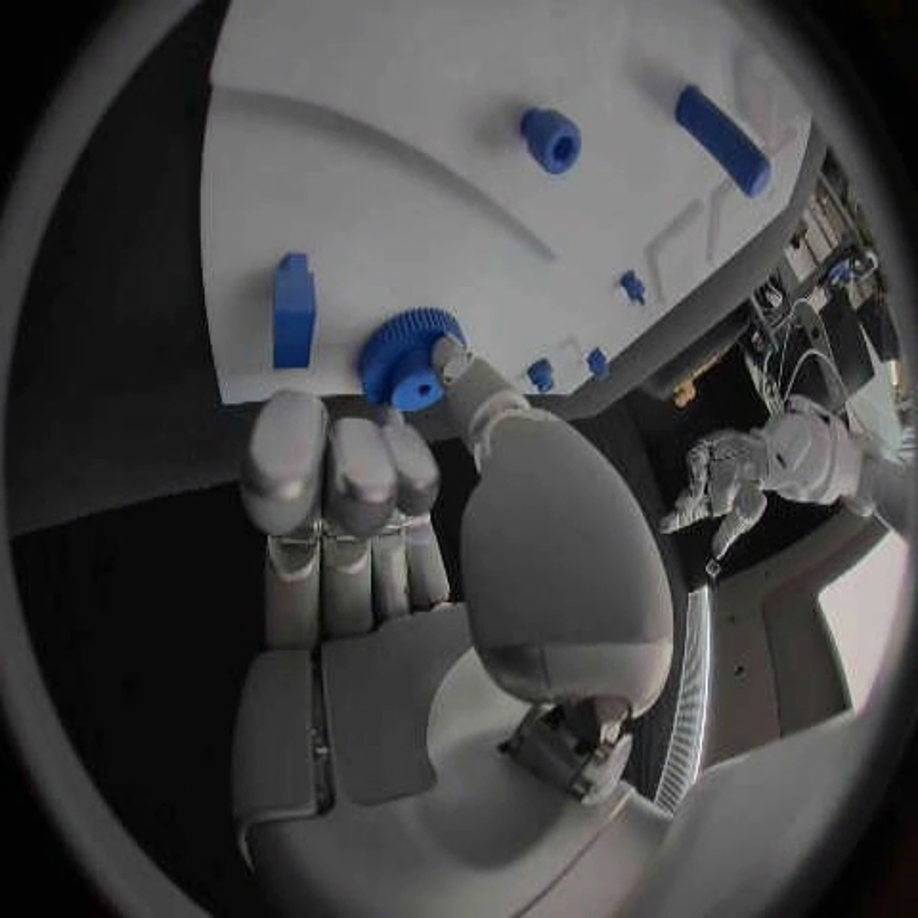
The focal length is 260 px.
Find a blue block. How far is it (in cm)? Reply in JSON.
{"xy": [291, 312], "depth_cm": 5.9}
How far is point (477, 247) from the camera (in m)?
0.096
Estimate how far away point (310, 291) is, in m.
0.064
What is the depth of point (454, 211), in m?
0.078
